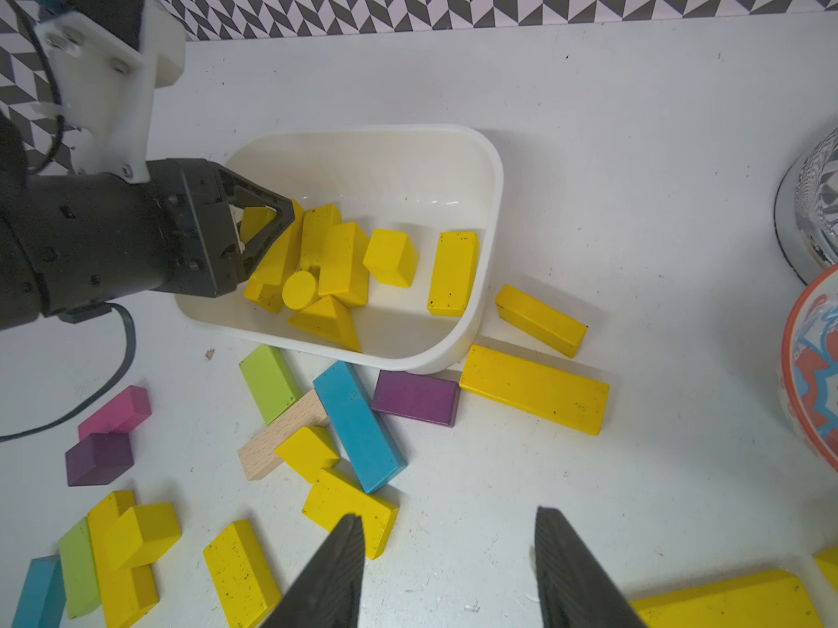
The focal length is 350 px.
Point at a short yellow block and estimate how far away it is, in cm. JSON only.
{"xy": [566, 397], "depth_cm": 22.1}
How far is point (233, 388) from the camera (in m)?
0.305
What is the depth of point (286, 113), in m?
0.401
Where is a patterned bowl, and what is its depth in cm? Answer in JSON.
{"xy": [828, 371], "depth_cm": 19.4}
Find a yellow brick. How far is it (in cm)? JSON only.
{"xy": [336, 498], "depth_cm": 23.7}
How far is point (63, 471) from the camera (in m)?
0.329
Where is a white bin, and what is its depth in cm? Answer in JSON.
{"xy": [413, 179], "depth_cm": 29.1}
